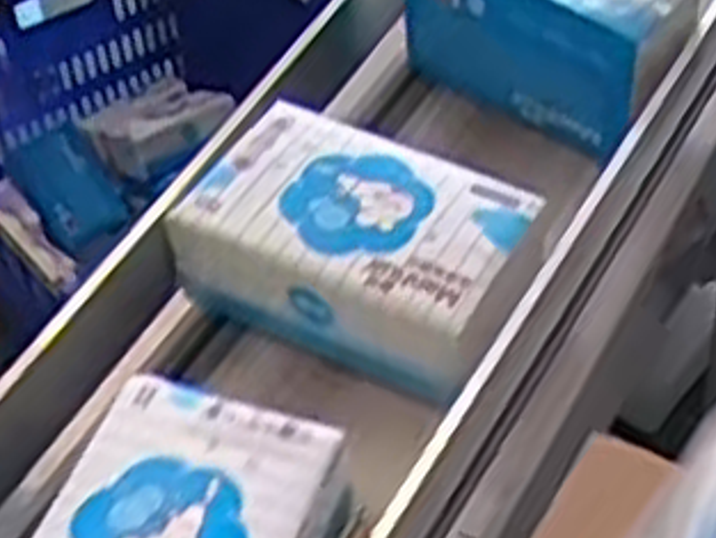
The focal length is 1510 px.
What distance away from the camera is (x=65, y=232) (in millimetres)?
1548

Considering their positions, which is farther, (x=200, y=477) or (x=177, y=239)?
(x=177, y=239)

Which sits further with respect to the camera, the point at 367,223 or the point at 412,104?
the point at 412,104

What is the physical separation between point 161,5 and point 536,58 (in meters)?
0.934

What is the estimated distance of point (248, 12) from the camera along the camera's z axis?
1.547 meters

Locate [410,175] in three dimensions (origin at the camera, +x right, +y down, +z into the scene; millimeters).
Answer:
(22, -40, 646)

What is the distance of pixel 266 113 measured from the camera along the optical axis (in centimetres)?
66.9

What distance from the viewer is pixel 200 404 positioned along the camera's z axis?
1.873ft

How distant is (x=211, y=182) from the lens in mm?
647

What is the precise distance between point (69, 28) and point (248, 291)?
0.979 m

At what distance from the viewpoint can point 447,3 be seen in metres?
0.708

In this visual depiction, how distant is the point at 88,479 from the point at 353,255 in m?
0.140

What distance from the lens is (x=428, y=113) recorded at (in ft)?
2.462

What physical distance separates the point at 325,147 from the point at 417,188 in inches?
1.78

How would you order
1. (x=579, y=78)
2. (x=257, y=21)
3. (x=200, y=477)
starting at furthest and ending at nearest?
(x=257, y=21) > (x=579, y=78) > (x=200, y=477)

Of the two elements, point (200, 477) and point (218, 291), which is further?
point (218, 291)

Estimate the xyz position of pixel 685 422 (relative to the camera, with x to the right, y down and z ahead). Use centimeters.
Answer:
(22.5, 10.6, 103.3)

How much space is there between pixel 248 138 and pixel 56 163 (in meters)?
0.917

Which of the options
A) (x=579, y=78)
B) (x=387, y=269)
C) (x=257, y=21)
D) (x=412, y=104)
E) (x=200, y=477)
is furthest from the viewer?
(x=257, y=21)

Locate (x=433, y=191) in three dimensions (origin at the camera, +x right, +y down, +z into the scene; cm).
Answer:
(3.2, -3.3, 64.0)

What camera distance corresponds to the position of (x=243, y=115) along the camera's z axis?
67.9 centimetres

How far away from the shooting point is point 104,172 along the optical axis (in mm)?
1559

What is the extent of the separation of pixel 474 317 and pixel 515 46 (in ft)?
0.528
